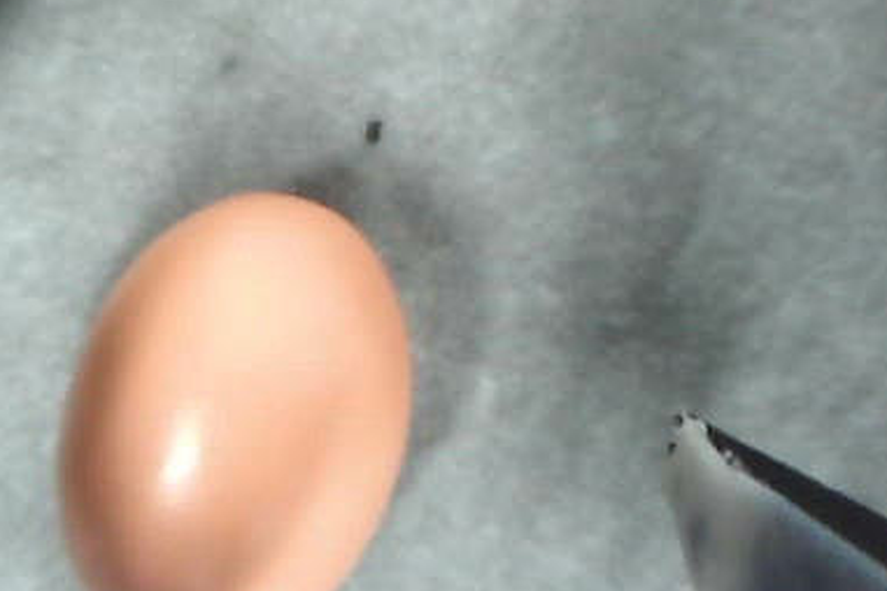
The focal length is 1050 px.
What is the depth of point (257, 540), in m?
0.124
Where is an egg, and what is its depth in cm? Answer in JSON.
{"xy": [238, 403], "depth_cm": 12.2}
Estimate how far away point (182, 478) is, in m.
0.123
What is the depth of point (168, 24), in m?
0.161
